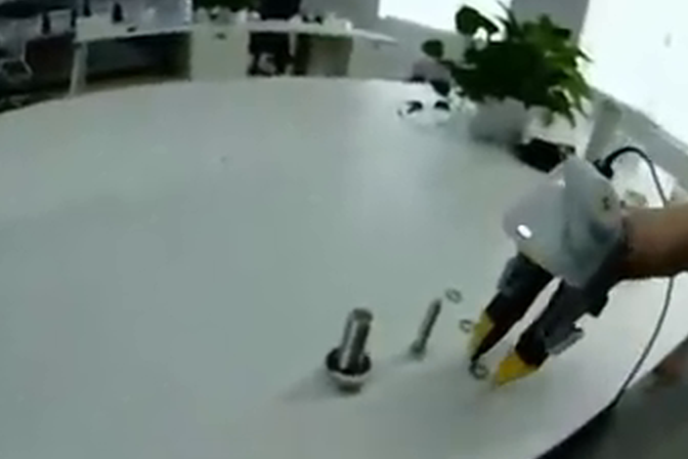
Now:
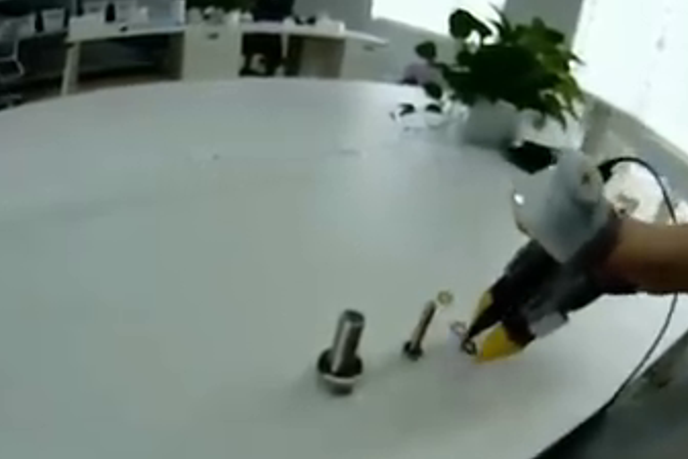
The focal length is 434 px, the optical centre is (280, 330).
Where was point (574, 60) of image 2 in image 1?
[581, 56]
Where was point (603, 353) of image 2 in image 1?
[606, 351]
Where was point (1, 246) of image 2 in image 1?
[9, 247]
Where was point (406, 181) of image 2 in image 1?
[413, 180]
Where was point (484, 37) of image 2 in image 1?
[491, 34]
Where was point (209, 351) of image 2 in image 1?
[216, 351]
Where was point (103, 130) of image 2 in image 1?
[111, 130]
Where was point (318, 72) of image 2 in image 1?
[326, 71]
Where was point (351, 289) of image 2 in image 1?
[359, 287]
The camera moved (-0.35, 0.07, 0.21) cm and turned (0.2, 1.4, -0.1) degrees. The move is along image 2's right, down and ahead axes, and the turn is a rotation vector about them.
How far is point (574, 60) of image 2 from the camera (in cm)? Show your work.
In image 1: (581, 56)
Lens distortion: too large to triangulate
Depth by eye ≈ 66.9 cm
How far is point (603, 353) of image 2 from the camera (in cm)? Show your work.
In image 1: (606, 351)
Lens distortion: too large to triangulate
Depth by eye ≈ 40.8 cm
